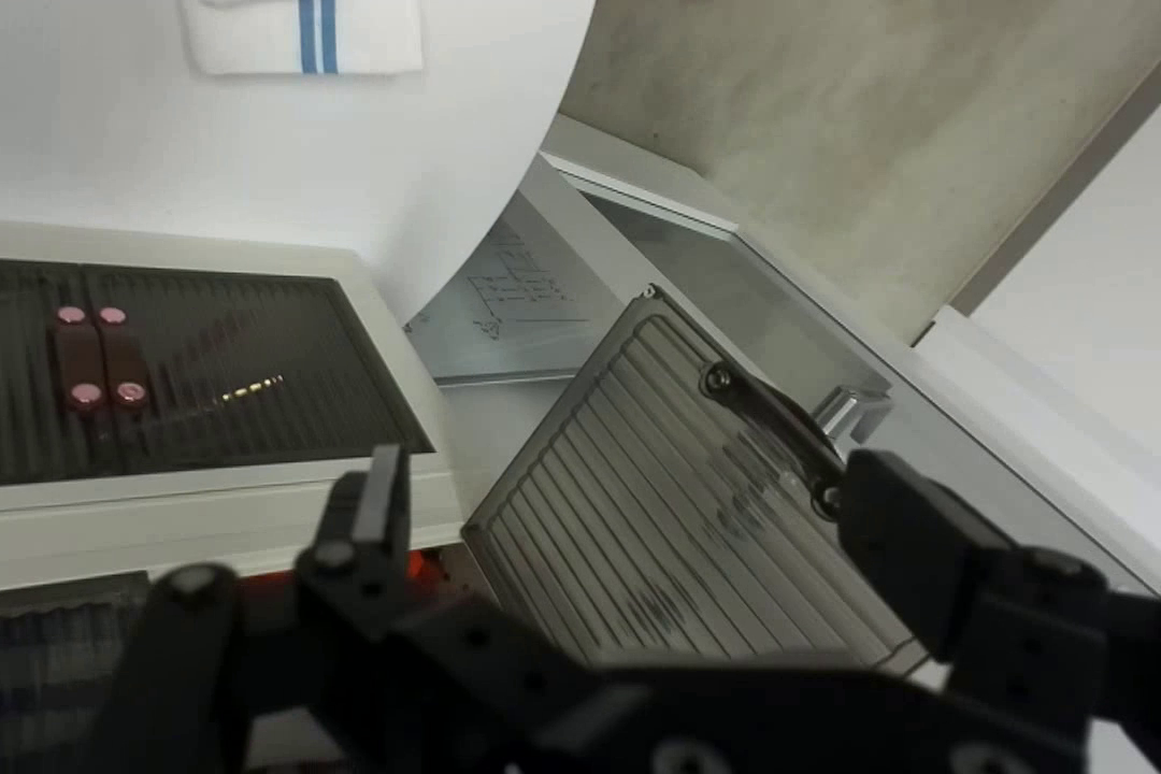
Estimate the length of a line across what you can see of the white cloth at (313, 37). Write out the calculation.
True size ≈ 15.4 cm
Endpoints: (188, 37), (419, 37)
Size in pixels = 419 − 188 = 231 px
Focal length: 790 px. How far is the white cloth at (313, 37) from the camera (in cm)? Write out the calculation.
Depth = focal length × true size ÷ size in pixels = 790 × 15.4 ÷ 231 = 52.7 cm
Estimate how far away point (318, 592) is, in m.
0.107
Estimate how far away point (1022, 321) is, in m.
3.147
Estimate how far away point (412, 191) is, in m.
0.693
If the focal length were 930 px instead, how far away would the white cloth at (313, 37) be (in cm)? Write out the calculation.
Depth = focal length × true size ÷ size in pixels = 930 × 15.4 ÷ 231 = 62.0 cm
